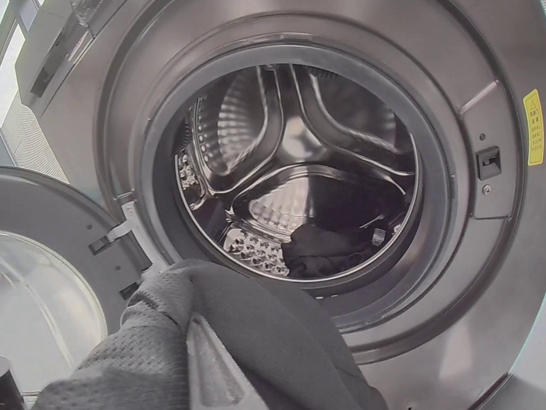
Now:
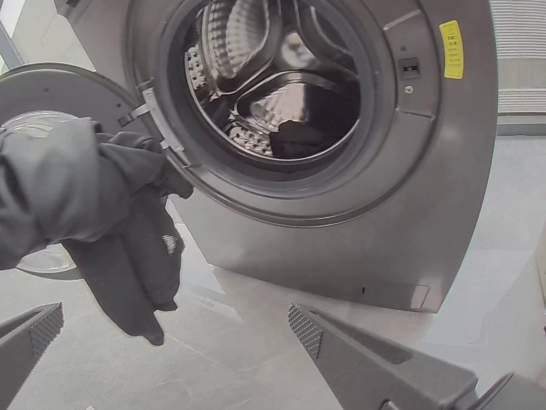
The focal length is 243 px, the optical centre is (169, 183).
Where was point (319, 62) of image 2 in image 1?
[325, 149]
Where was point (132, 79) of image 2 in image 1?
[108, 187]
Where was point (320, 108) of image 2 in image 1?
[328, 201]
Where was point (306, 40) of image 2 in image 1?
[311, 124]
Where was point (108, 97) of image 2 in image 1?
[77, 216]
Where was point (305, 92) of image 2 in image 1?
[312, 185]
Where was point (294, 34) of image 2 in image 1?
[297, 119]
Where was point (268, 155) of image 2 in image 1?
[284, 275]
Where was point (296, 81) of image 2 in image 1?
[303, 174]
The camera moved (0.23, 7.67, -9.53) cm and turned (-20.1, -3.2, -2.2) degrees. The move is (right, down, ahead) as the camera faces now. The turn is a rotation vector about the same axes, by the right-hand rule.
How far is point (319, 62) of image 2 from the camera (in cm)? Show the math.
Match in image 1: (325, 149)
Lens distortion: too large to triangulate
Depth ~ 43.9 cm
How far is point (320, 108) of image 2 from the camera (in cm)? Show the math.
Match in image 1: (328, 201)
Lens distortion: too large to triangulate
Depth ~ 50.7 cm
